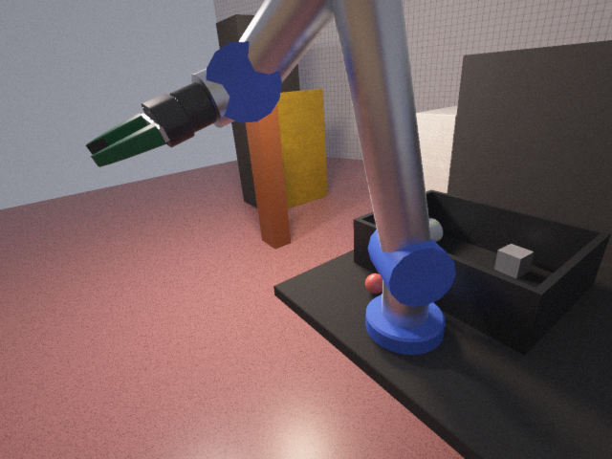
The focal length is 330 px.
<question>Could you estimate how far the ball seen at 374,283 is from the camera?
Options: 39 cm | 69 cm</question>
<answer>69 cm</answer>
<question>What's the distance from my viewpoint to the block seen at 513,260?
Options: 23 cm | 71 cm | 34 cm | 49 cm</question>
<answer>71 cm</answer>
<question>Pick the nearer of point 275,431 and point 432,216.
Options: point 275,431 | point 432,216</question>
<answer>point 432,216</answer>
<question>Give me the depth of point 189,425.
Options: 58 cm | 28 cm | 118 cm</question>
<answer>118 cm</answer>
<question>Where along the depth axis is point 281,28, counting from the camera?
Options: 22 cm | 41 cm</question>
<answer>41 cm</answer>
<question>What distance is there between the ball seen at 374,283 and the block seen at 513,260?
Options: 21 cm | 31 cm</question>
<answer>31 cm</answer>
<question>Which object has the greater depth, point 201,280 or point 289,112?
Options: point 201,280 | point 289,112</question>
<answer>point 289,112</answer>
<question>What's the z-distance of point 495,338 from the camera?
Options: 111 cm | 57 cm | 29 cm | 216 cm</question>
<answer>57 cm</answer>
